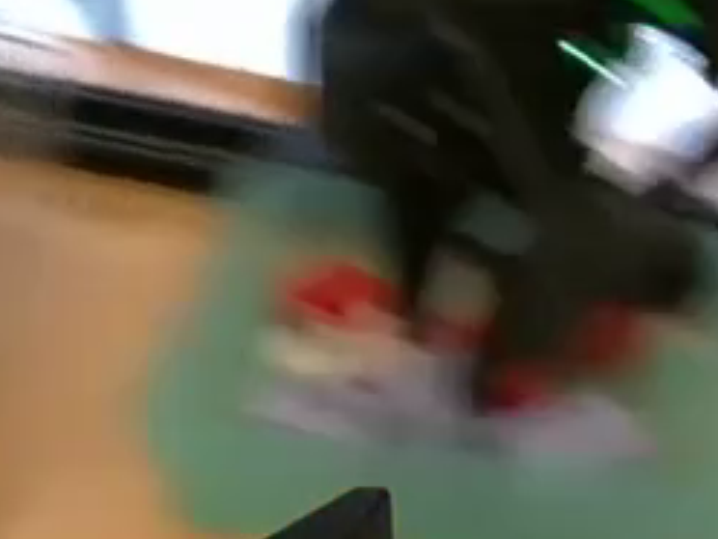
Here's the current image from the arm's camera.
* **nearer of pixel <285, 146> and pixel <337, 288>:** Pixel <337, 288>.
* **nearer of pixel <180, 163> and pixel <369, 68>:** Pixel <369, 68>.
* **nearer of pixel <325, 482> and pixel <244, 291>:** Pixel <325, 482>.
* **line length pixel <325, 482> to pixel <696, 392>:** 217mm.
